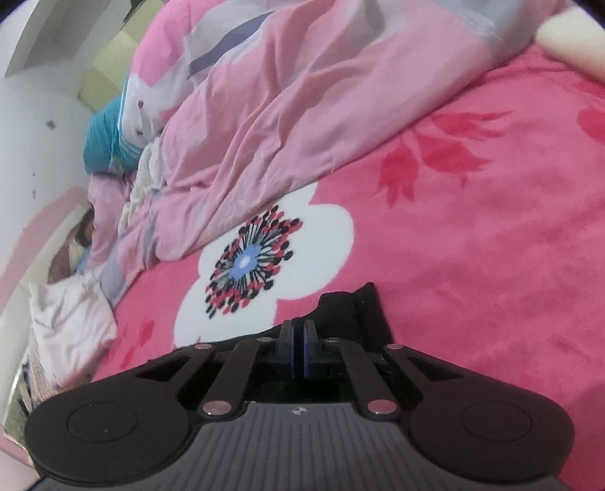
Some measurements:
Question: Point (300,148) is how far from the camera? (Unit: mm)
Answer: 290

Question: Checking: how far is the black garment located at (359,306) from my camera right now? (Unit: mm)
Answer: 139

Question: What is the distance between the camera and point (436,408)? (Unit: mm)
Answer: 57

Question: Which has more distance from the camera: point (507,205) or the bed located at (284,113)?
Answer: bed located at (284,113)

